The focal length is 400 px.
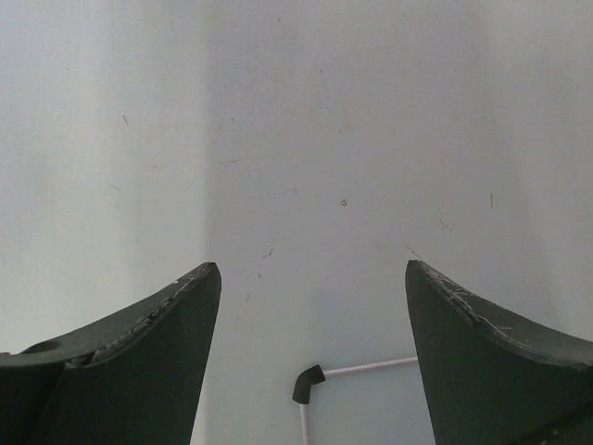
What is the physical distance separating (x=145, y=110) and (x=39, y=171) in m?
0.07

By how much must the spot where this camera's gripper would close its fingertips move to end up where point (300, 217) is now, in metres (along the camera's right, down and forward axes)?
(-0.003, -0.023, 0.111)

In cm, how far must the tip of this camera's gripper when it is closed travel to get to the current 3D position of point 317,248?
11.1

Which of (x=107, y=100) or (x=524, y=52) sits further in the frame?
(x=524, y=52)

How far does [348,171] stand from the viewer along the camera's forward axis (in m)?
0.26

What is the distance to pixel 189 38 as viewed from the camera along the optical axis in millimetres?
257

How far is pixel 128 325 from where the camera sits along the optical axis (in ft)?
0.29

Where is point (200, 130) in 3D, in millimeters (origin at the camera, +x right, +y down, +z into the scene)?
(-60, -58, 256)

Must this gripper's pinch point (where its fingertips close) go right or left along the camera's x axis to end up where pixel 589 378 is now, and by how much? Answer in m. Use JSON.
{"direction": "right", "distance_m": 0.031}

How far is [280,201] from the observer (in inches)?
10.20

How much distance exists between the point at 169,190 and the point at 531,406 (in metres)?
0.23

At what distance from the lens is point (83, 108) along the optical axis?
249mm

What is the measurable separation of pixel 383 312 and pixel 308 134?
128 millimetres

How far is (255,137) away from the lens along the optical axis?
0.26 metres

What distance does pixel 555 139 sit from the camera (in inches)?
10.99

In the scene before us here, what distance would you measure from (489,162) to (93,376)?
276 mm

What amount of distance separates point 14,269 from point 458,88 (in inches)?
12.10

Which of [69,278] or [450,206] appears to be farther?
[450,206]

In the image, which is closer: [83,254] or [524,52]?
[83,254]

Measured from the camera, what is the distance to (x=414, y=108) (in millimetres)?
270

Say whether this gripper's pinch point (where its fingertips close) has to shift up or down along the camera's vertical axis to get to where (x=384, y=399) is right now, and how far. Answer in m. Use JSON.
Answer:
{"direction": "down", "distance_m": 0.098}

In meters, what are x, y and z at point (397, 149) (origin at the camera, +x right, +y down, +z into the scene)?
(0.069, -0.049, 0.268)

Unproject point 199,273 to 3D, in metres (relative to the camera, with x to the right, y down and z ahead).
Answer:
(-0.031, 0.017, 0.132)

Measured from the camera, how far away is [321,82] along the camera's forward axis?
0.867ft

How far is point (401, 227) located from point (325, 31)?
141mm
